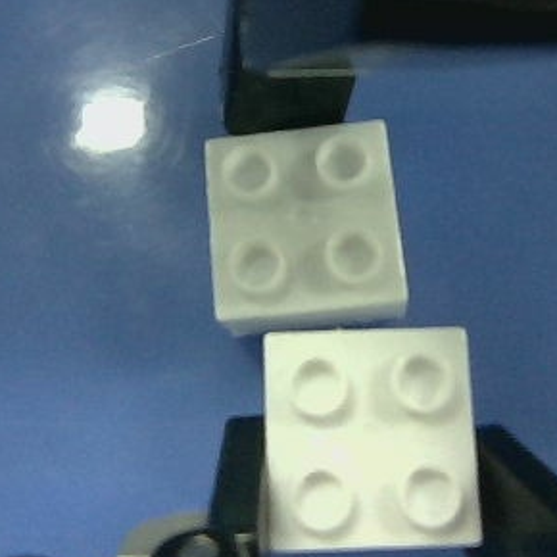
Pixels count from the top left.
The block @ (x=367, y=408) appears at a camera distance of 5.4 inches.
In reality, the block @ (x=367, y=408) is 1.2 inches wide.
